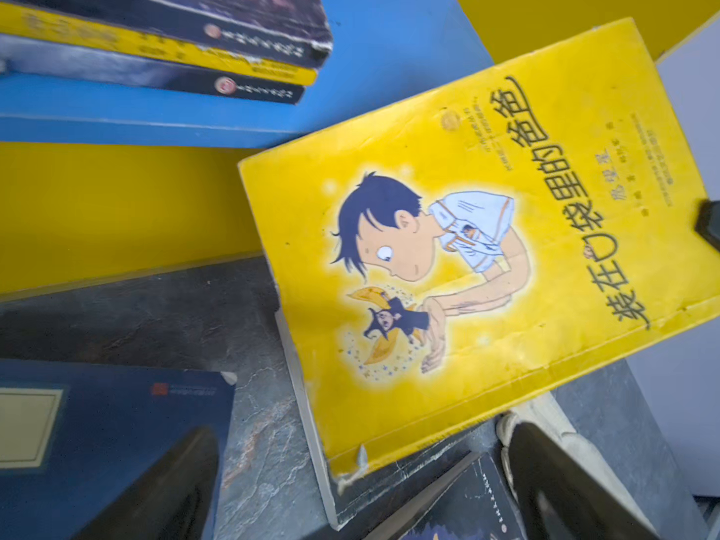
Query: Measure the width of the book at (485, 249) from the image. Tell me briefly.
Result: 5.5 inches, roughly.
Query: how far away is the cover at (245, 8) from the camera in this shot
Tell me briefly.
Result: Maybe 5.0 inches.
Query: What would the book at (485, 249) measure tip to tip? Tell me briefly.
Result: Around 8.0 inches long.
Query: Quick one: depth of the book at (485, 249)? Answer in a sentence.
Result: Its depth is about 6.0 inches.
